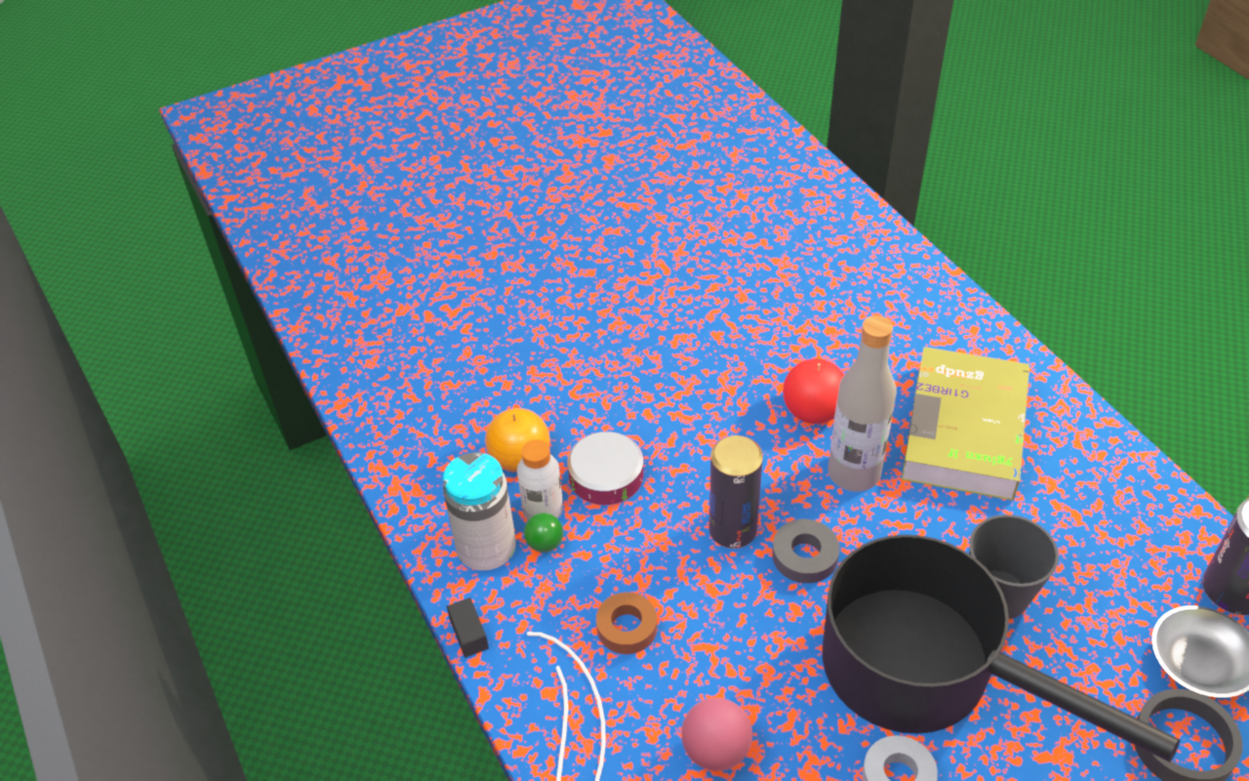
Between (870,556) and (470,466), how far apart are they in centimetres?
41.5

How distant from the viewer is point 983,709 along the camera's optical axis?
1257 mm

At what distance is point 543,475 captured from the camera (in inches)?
53.91

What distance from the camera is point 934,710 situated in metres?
1.206

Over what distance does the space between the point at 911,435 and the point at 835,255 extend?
350mm

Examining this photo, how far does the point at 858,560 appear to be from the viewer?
1.286 meters

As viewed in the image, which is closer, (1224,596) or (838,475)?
(1224,596)

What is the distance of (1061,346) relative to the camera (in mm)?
2539

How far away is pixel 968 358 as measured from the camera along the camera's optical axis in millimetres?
1525

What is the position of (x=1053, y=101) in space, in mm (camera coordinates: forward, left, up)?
(3087, -1029, 694)

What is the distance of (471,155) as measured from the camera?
73.94 inches

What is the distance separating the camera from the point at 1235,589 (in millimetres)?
1290

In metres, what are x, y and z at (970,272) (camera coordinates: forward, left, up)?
(2.690, -0.723, 0.246)

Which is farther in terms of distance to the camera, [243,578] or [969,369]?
[243,578]

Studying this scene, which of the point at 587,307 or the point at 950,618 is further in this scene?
the point at 587,307

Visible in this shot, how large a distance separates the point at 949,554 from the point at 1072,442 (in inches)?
11.60

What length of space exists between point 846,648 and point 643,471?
14.21 inches
